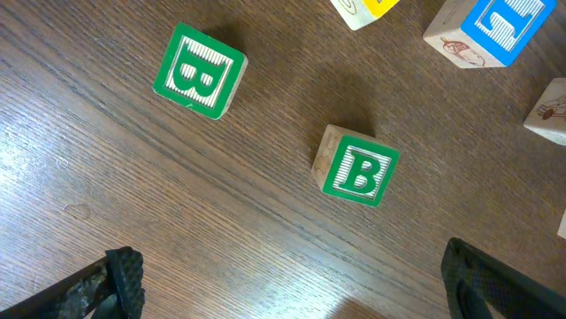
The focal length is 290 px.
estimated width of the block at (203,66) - 1.2 in
